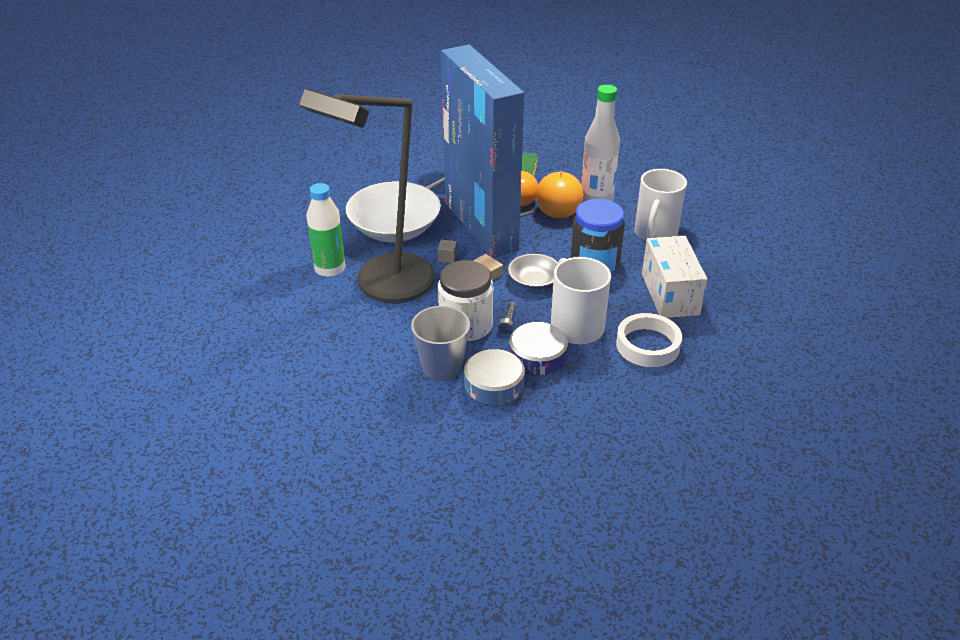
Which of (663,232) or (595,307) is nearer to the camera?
(595,307)

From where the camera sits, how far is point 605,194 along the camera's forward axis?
63.02 inches

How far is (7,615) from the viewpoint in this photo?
1018mm

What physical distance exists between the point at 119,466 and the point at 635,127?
1206 mm

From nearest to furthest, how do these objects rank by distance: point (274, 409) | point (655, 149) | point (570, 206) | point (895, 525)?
point (895, 525) < point (274, 409) < point (570, 206) < point (655, 149)

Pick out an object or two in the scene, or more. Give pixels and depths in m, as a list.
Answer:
- mug [660, 205]: 1.514 m
- box [482, 148]: 1.431 m

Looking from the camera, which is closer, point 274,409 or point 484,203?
point 274,409

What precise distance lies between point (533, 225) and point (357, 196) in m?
0.314

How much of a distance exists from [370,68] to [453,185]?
0.634 meters

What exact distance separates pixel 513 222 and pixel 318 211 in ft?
1.047

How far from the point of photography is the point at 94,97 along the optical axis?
197.8 centimetres

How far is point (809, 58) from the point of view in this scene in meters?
2.131

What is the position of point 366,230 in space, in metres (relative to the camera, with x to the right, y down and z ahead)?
(-0.189, -0.149, 1.513)

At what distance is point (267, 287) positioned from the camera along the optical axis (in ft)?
4.822

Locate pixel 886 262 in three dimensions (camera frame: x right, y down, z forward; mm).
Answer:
(681, -96, 1522)

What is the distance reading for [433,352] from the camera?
1.259 meters

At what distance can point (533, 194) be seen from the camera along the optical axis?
162.2 cm

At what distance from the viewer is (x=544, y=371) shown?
4.280 feet
